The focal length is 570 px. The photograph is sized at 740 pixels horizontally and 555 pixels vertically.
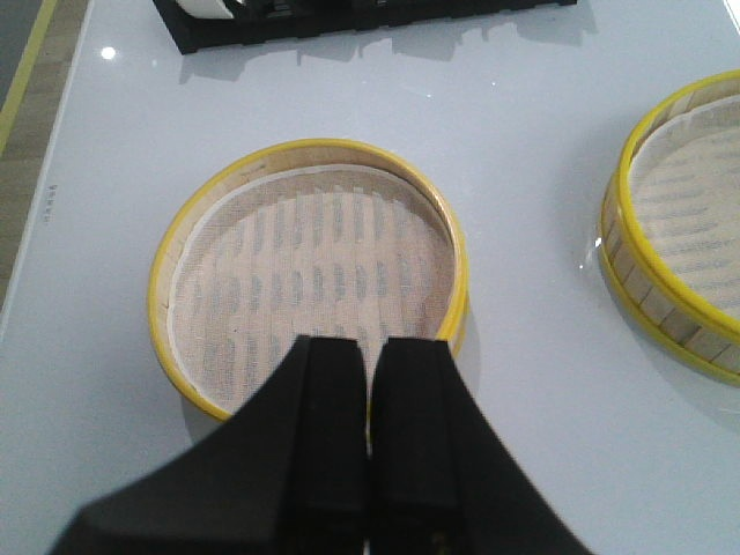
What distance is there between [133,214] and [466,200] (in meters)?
0.293

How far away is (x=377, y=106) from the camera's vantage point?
0.529 m

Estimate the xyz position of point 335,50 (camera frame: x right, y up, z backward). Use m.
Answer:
(-0.035, 0.202, -0.571)

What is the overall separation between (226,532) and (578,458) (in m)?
0.351

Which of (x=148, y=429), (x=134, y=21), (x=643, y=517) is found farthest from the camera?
(x=134, y=21)

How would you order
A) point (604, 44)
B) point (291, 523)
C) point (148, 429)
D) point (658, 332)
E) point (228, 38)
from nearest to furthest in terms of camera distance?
point (291, 523) → point (658, 332) → point (148, 429) → point (604, 44) → point (228, 38)

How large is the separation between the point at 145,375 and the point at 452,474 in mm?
407

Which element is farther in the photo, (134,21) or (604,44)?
(134,21)

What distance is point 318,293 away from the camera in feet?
1.409

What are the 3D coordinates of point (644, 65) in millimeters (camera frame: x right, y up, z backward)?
(242, 165, -506)

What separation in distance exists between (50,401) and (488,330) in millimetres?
333

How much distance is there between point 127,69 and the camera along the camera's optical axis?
0.598m

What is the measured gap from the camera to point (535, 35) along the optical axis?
542 millimetres

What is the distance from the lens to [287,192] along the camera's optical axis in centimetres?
46.6

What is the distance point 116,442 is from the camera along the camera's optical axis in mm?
410

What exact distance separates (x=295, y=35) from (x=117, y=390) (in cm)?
37.8

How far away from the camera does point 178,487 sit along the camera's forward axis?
0.068 m

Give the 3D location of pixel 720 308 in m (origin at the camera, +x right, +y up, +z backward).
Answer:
(0.226, -0.036, -0.369)

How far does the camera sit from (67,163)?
0.546 metres

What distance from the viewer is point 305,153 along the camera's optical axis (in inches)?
17.70

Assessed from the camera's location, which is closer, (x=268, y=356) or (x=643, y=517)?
(x=643, y=517)

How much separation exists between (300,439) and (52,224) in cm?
51.4

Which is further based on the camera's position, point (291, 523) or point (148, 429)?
point (148, 429)
